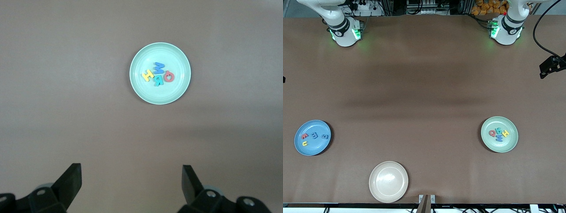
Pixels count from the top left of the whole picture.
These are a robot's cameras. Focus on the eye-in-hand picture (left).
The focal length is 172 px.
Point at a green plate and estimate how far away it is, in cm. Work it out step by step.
Location: (160, 96)
Opposite edges: (146, 45), (174, 101)
Apparent size = sqrt((174 - 146)**2 + (101 - 45)**2) = 63 px
Physical size ~ 20.1 cm
Depth = focal length * physical size / apparent size = 172 * 20.1 / 63 = 54.9 cm
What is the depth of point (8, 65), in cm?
59.1
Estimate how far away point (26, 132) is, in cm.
62.0
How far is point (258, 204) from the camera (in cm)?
9.4
